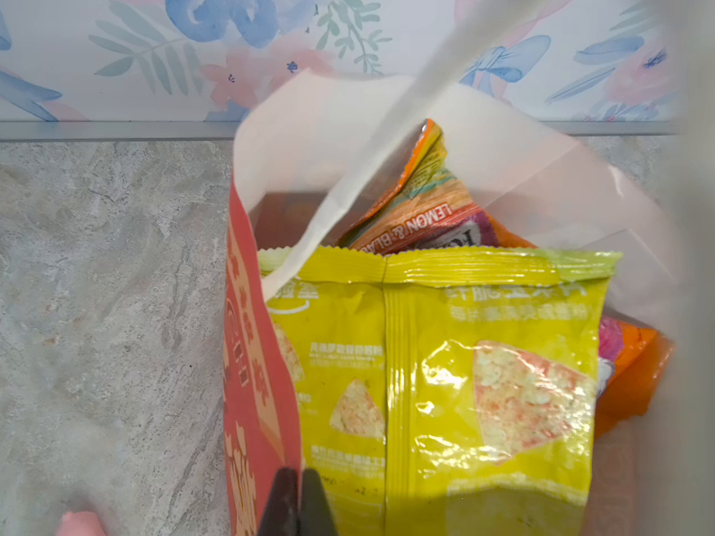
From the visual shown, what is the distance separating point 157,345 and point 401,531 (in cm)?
27.2

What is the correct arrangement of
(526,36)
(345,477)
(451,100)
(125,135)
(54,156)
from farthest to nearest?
(526,36), (125,135), (54,156), (451,100), (345,477)

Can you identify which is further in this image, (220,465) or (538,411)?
(220,465)

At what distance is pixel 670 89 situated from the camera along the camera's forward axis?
0.64 metres

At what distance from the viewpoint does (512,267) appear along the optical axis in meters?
0.14

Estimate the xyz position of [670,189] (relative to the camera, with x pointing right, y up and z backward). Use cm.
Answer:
(44.4, 10.6, -61.9)

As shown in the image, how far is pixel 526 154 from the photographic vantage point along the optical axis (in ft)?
0.55

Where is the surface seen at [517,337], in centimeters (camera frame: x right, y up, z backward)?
(5.4, -2.3, -14.1)

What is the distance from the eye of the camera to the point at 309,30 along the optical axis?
1.246 ft

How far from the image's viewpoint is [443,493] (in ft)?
0.43

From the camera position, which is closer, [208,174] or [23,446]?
[23,446]

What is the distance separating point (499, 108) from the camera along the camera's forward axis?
15.5 cm

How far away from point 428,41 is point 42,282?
45.7 cm

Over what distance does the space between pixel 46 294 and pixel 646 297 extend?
16.52 inches

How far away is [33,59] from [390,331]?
0.42 meters

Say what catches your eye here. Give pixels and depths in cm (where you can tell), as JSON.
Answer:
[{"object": "white cord handle", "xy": [405, 130]}, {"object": "yellow packet", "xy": [443, 393], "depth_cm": 13.2}]

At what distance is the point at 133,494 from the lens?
27.4 cm

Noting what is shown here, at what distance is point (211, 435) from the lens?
30.7 cm
